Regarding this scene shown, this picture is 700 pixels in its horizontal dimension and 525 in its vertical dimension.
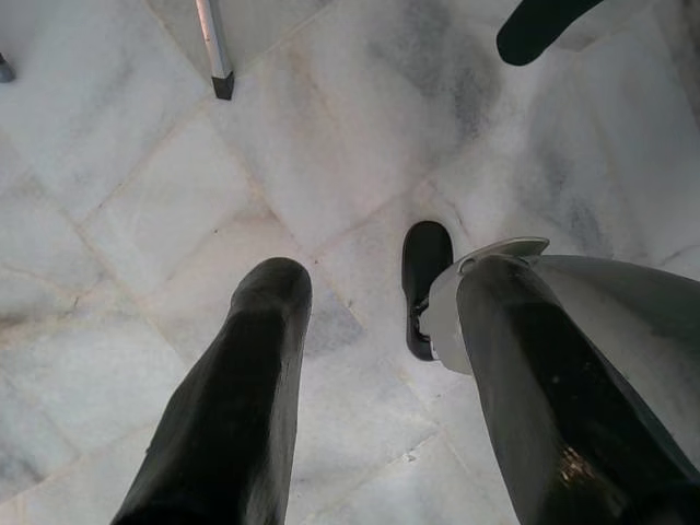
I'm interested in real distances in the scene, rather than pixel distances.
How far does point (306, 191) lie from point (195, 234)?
17.4 cm

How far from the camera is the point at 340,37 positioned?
1.982 ft

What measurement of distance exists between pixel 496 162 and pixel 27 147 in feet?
2.222

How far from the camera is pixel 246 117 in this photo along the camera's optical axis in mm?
618

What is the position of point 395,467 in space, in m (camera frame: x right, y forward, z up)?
(0.068, 0.655, -0.304)

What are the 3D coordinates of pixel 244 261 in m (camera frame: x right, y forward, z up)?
(-0.153, 0.637, 0.004)

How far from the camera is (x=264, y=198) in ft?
2.059

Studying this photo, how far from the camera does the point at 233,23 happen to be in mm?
607

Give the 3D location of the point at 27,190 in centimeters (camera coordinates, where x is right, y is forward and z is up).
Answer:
(-47.7, 64.3, 10.9)

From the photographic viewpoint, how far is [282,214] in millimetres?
629

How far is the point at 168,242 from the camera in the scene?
64.0 centimetres

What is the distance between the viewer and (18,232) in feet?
2.132

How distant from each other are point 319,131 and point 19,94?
442mm

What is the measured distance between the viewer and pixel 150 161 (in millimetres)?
630

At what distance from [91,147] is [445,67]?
51.9 cm

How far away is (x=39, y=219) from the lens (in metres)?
0.646

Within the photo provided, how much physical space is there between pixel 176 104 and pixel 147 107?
1.72 inches

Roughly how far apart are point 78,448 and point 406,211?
0.622 metres
